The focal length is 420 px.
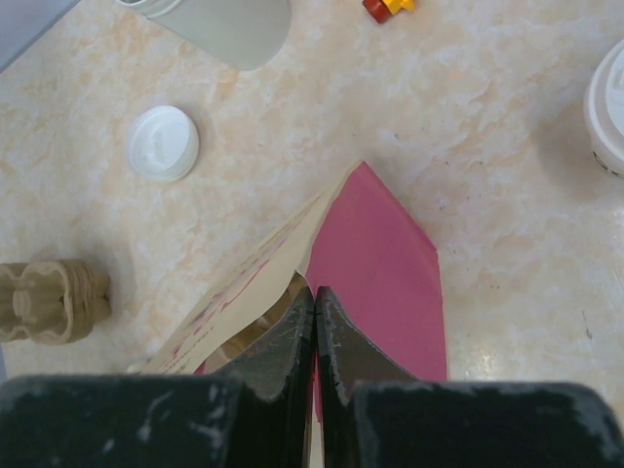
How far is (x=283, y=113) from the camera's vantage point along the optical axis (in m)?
0.464

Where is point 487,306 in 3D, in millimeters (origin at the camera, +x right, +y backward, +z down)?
(154, -360, 63)

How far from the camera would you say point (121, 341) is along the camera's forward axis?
1.890ft

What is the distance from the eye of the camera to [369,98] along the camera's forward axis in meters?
0.418

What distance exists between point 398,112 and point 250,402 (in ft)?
1.304

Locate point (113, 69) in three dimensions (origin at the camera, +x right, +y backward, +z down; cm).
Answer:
(-27.7, -59.7, -23.0)

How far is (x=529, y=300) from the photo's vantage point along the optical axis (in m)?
0.345

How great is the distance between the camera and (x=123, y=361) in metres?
0.572

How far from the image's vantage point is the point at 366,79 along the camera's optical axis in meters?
0.420

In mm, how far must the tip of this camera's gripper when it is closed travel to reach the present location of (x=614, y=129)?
194

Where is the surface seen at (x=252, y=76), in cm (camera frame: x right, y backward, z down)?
(-6.8, -48.5, -18.0)

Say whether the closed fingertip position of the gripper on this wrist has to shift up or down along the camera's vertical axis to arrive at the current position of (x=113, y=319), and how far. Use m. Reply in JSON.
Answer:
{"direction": "down", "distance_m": 0.095}

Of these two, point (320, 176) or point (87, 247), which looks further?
point (87, 247)

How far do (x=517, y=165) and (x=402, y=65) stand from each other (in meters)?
0.145

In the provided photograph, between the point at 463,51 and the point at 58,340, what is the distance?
1.830 feet

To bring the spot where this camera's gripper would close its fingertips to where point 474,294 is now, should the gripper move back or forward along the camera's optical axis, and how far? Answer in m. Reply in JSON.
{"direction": "forward", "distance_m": 0.217}

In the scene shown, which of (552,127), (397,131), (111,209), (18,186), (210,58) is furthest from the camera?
(18,186)

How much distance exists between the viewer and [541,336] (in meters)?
0.340

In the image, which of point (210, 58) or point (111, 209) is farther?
point (111, 209)

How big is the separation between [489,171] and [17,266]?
0.598 metres

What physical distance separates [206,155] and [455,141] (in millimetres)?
292

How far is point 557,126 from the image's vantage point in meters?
0.339

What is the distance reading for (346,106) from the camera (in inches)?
16.88

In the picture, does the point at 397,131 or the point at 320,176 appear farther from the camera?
the point at 320,176

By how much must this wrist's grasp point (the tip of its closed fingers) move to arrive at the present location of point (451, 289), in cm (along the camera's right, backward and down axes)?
(12.5, -22.7, 2.8)

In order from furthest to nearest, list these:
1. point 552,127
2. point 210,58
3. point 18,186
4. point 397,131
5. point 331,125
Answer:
1. point 18,186
2. point 210,58
3. point 331,125
4. point 397,131
5. point 552,127

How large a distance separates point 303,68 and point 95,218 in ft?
1.213
